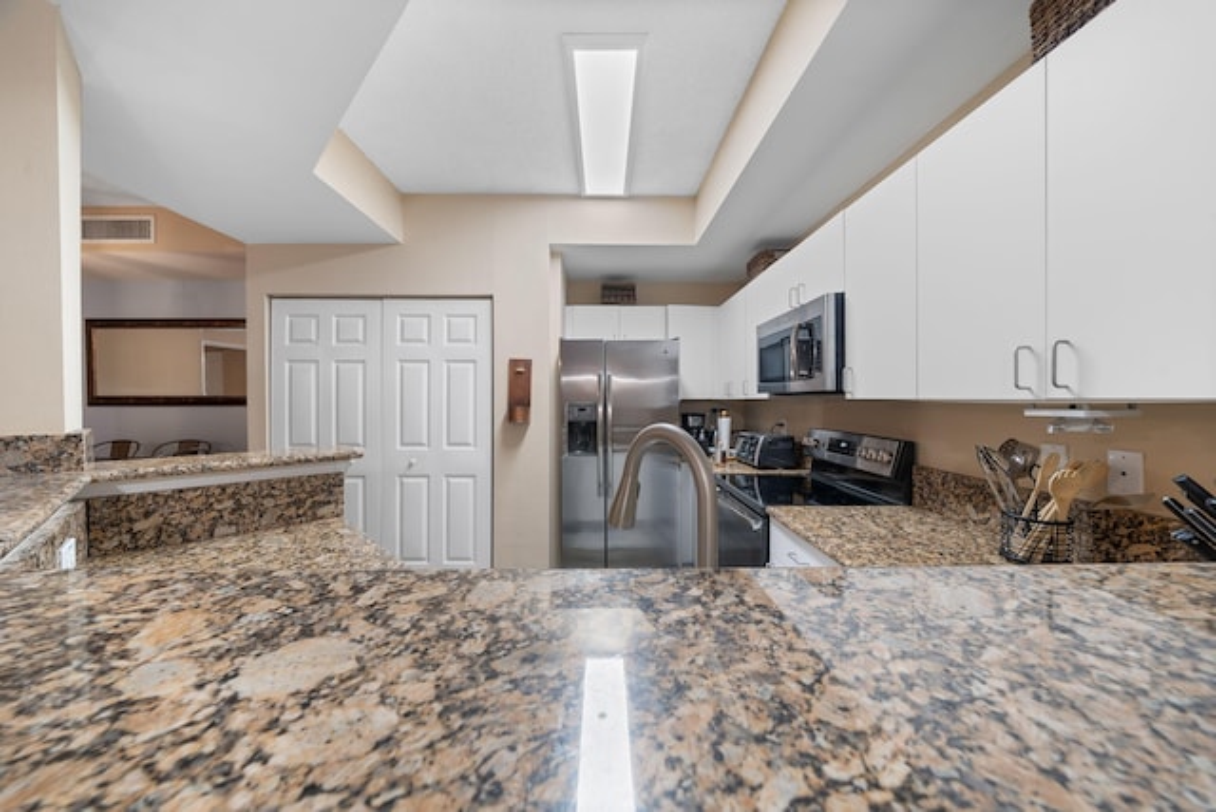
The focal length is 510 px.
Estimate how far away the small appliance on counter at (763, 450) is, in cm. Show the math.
Opposite edges: (734, 448), (799, 452)
Physical size across the view ≈ 38.5 cm
Apparent size = √((799 - 734)² + (452 - 448)²) = 65 px
Depth = focal length · physical size / apparent size = 510 · 38.5 / 65 = 302.1 cm
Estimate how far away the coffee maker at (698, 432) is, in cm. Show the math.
Opposite edges: (708, 413), (709, 454)
Physical size across the view ≈ 32.1 cm
Apparent size = √((709 - 708)² + (454 - 413)²) = 41 px
Depth = focal length · physical size / apparent size = 510 · 32.1 / 41 = 399.3 cm
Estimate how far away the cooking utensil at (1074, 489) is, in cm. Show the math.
Opposite edges: (1038, 515), (1107, 467)
Physical size across the view ≈ 19.6 cm
Apparent size = √((1107 - 1038)² + (515 - 467)²) = 84 px
Depth = focal length · physical size / apparent size = 510 · 19.6 / 84 = 119.0 cm
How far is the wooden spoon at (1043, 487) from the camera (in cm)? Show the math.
Opposite edges: (1054, 452), (1024, 516)
Physical size across the view ≈ 17.5 cm
Apparent size = √((1054 - 1024)² + (516 - 452)²) = 71 px
Depth = focal length · physical size / apparent size = 510 · 17.5 / 71 = 125.7 cm
